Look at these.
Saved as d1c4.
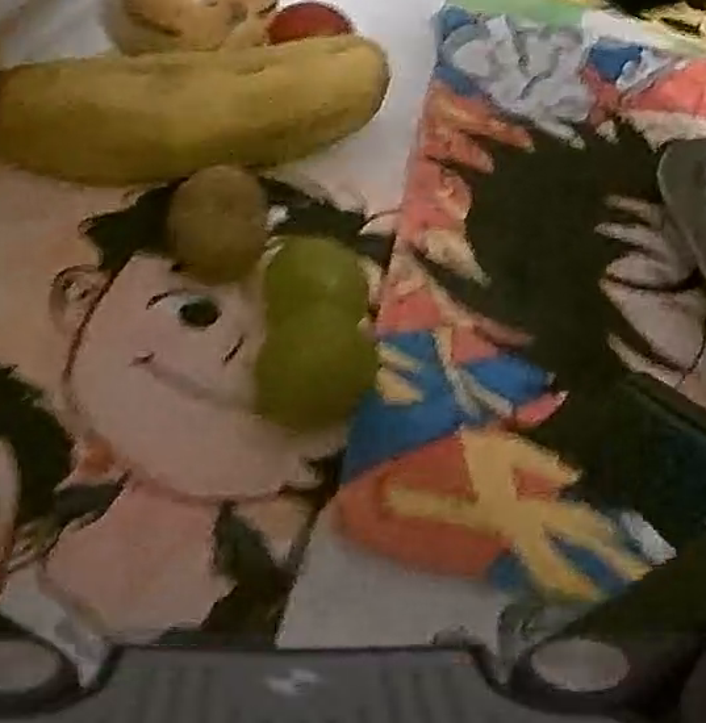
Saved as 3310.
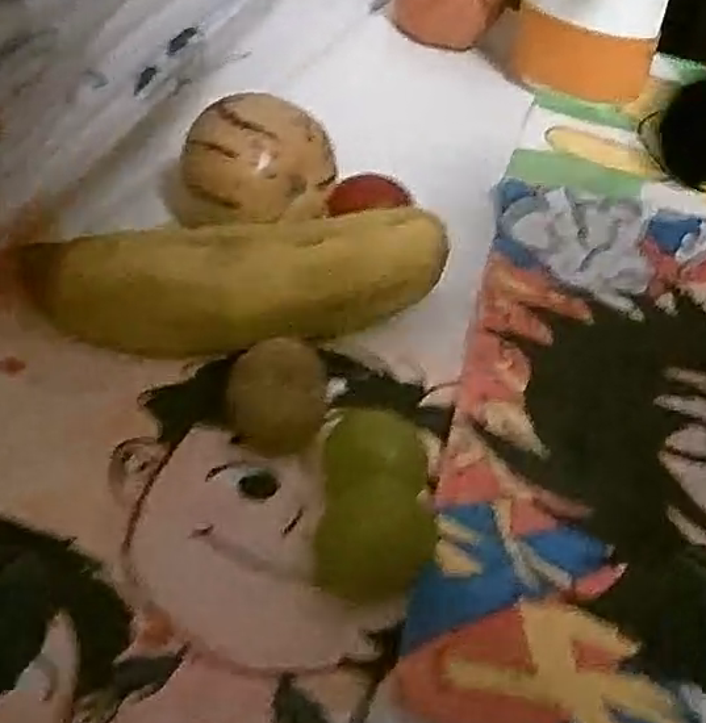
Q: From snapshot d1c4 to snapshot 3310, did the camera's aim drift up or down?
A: up
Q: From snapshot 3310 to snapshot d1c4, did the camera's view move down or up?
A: down
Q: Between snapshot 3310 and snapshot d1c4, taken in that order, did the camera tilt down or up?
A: down
